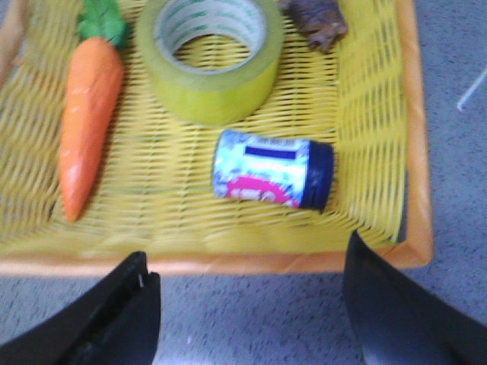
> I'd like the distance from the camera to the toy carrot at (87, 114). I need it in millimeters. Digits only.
284
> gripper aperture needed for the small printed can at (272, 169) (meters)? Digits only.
0.04
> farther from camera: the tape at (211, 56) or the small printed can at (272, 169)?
tape
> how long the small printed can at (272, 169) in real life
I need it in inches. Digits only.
3
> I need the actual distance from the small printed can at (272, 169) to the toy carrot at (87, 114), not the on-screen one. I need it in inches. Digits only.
6
